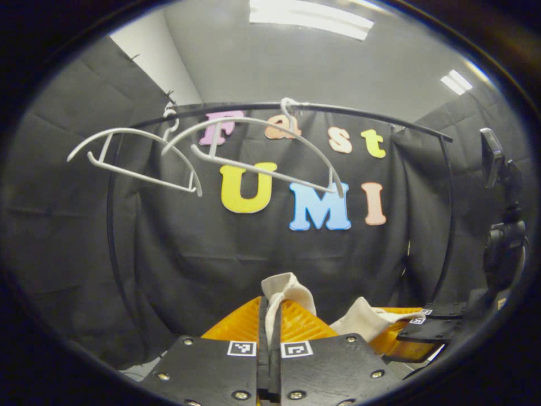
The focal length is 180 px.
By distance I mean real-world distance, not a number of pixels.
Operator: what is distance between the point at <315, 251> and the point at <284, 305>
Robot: 858 millimeters
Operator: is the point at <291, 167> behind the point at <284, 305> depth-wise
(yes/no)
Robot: Yes
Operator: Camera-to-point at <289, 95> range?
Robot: 2120 millimeters
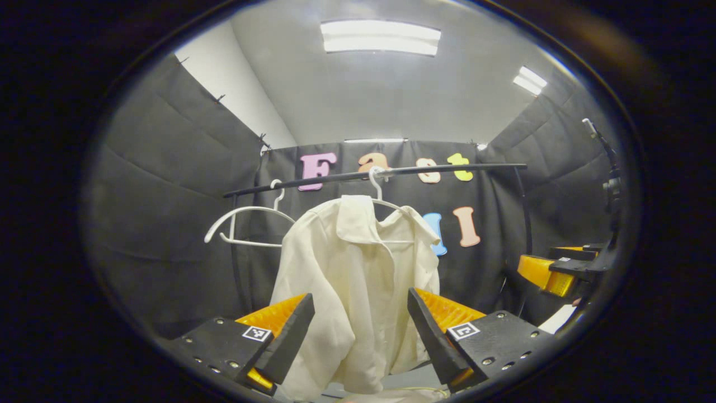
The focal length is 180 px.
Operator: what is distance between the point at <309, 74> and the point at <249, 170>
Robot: 1497 millimeters
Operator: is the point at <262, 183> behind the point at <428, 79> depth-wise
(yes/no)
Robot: No
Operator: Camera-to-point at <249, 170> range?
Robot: 1165 millimeters
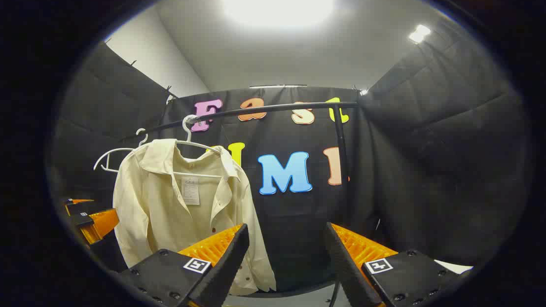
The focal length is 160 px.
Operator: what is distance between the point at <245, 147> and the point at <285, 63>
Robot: 1864 millimeters
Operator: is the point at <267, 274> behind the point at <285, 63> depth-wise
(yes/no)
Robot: No
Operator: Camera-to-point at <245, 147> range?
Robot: 1061 millimeters
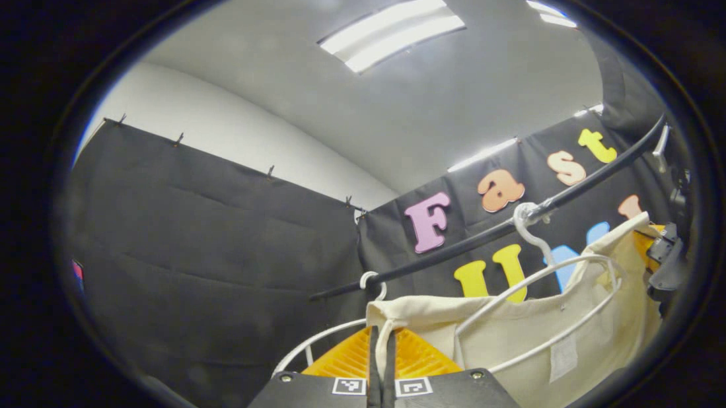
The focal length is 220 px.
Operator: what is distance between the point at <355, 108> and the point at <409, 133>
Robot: 667 millimeters
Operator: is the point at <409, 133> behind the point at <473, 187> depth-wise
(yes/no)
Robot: Yes
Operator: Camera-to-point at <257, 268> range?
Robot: 784 millimeters
